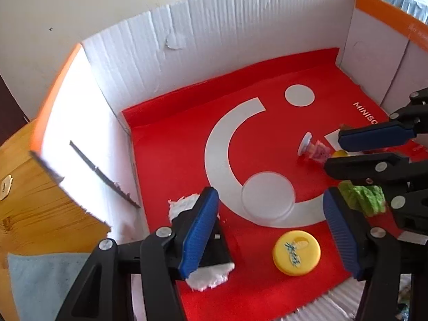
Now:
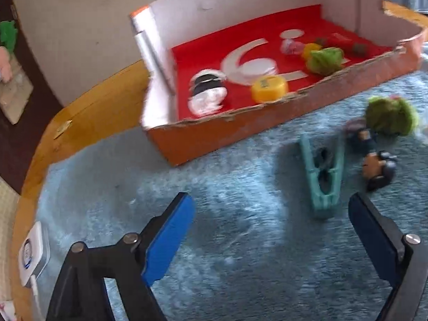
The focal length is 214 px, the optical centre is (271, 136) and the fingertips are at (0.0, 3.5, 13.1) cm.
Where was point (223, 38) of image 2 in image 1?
[202, 97]
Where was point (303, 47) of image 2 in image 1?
[329, 155]
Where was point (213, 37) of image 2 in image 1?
[187, 94]
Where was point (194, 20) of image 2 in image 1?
[157, 66]
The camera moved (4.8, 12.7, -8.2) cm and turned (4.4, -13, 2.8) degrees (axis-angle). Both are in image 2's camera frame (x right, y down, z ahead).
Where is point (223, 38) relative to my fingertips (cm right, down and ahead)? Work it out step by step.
Same point in image 1: (202, 97)
Lens distortion: too large to triangulate
Depth ≈ 29.5 cm
Right of the camera ≈ -7.2 cm
Down from the camera ≈ -14.8 cm
Offset = (right, down, depth) - fingertips = (-7.2, -14.8, 29.5) - (0.0, 3.5, 13.1) = (-7.2, -18.3, 16.4) cm
Is that point where the fingertips would close? no
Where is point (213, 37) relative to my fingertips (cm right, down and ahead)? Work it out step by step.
Same point in image 1: (187, 94)
Lens distortion: too large to triangulate
Depth ≈ 28.9 cm
Right of the camera ≈ -8.6 cm
Down from the camera ≈ -14.9 cm
Offset = (right, down, depth) - fingertips = (-8.6, -14.9, 28.9) - (0.0, 3.5, 13.1) = (-8.6, -18.4, 15.8) cm
Is that point where the fingertips would close? no
